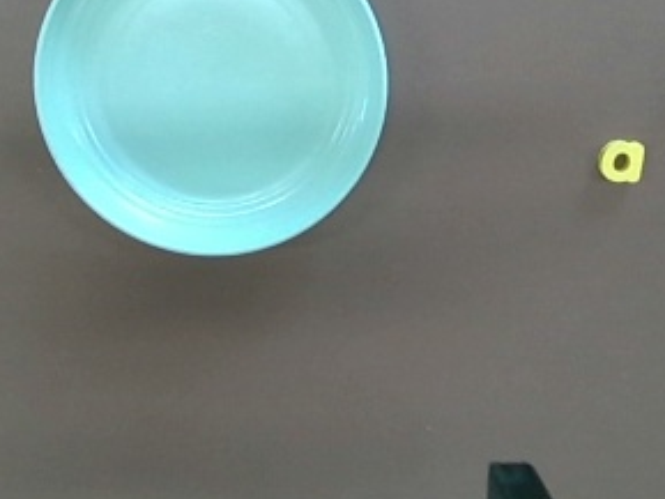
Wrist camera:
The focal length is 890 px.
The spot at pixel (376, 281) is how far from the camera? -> I'd say 0.560 m.
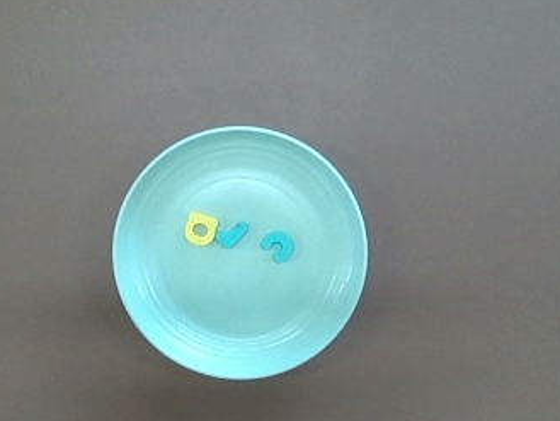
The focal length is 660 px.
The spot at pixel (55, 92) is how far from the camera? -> I'd say 0.518 m.
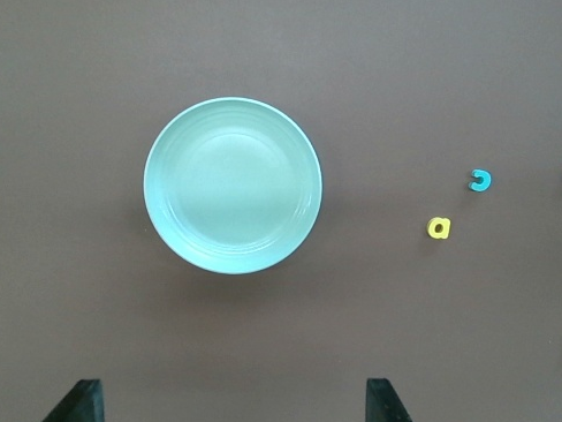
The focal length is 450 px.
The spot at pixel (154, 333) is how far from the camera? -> I'd say 0.549 m.
